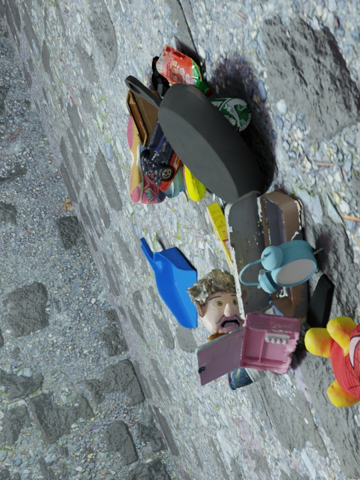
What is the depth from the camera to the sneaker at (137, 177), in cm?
140.1
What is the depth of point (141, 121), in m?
1.282
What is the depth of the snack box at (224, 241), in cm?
116.2
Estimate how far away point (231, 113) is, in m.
0.941
